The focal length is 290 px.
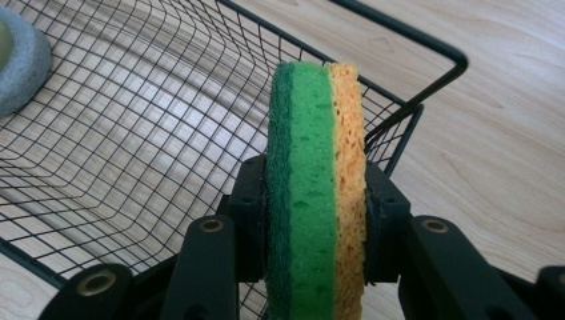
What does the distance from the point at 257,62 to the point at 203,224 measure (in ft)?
0.567

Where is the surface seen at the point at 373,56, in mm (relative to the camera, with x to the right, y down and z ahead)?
(71, -79, 223)

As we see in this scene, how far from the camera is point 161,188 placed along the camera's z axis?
0.199 m

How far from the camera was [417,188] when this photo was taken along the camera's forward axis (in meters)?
0.204

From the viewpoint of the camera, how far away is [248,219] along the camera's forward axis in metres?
0.075

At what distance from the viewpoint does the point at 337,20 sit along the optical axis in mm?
229

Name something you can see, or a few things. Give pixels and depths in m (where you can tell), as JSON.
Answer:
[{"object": "black wire basket", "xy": [135, 166]}, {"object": "green-and-yellow rectangular sponge", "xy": [316, 175], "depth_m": 0.074}]

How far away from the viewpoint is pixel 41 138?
206 millimetres

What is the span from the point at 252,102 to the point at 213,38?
0.061m

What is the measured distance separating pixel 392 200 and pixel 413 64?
7.29 inches

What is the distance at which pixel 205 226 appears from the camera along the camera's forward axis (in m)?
0.073

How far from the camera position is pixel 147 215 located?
195 mm

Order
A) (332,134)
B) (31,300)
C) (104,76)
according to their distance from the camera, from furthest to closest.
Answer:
(104,76) > (31,300) > (332,134)

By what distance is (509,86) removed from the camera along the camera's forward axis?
0.221m

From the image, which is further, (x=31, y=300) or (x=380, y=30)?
(x=380, y=30)

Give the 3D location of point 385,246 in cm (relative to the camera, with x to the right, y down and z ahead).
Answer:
(2.7, 2.2, 7.4)

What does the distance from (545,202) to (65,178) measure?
0.338 metres

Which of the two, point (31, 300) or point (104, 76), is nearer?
point (31, 300)
